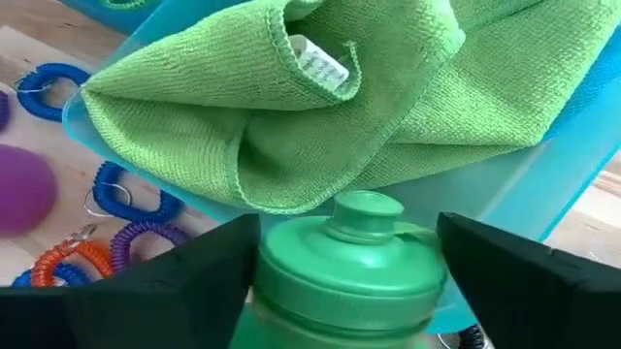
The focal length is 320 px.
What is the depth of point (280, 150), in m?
0.146
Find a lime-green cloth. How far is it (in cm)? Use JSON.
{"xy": [218, 74], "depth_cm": 12.3}
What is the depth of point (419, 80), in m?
0.112
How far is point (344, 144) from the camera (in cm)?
13.4
